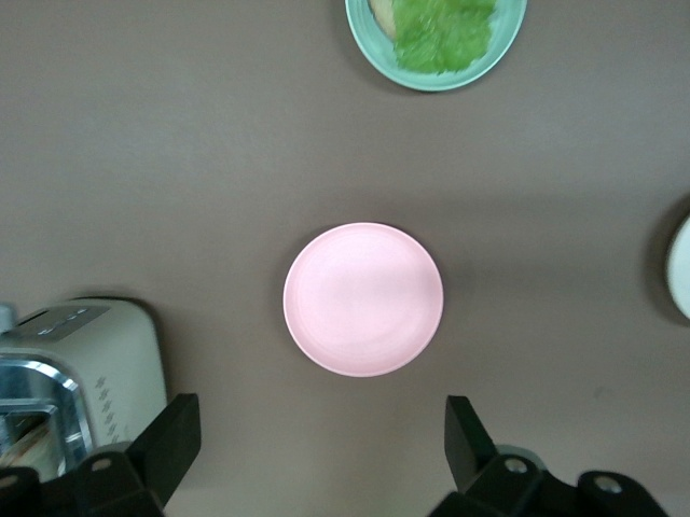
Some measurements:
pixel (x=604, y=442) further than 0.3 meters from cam Yes
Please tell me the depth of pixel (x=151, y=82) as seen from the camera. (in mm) 477
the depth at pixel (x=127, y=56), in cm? 47.0
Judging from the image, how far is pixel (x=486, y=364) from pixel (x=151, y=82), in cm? 55.0
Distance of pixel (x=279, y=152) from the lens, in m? 0.500
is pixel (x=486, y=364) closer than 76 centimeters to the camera Yes
